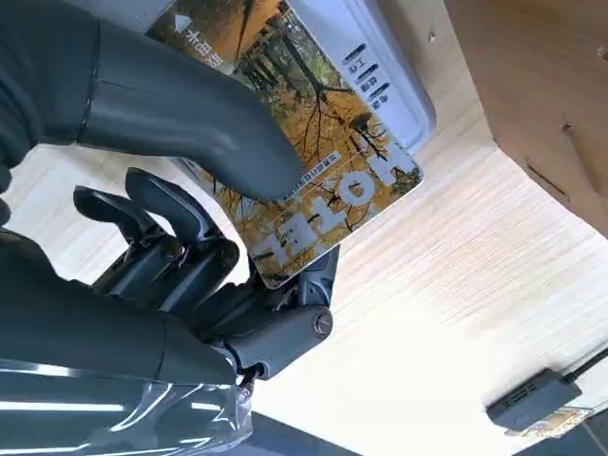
Question: Guess how far the spot at pixel column 493, row 341 is from the lens. (in centimetres)
Answer: Approximately 31.6 cm.

Question: Which would the camera see as farther away: the spot at pixel column 386, row 227 or the spot at pixel column 379, row 35?
Answer: The spot at pixel column 386, row 227.

Question: Estimate how far from the lens the spot at pixel column 392, row 25 is. (in centimetres)
Answer: Approximately 15.7 cm.

Question: The spot at pixel column 583, row 104 is how far from the camera? (in centimetres)
Answer: Approximately 11.2 cm.

Question: Say how far the spot at pixel column 393, row 328 is from the spot at pixel column 392, row 25. (in centimetres)
Answer: Approximately 18.7 cm.

